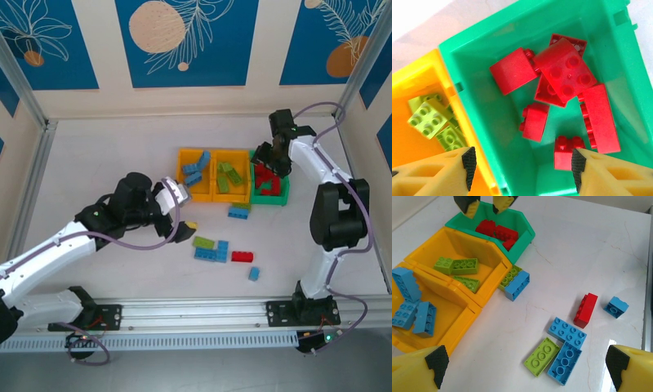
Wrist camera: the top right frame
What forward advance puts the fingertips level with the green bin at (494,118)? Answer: Roughly 4.7 cm.
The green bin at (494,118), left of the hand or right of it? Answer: Left.
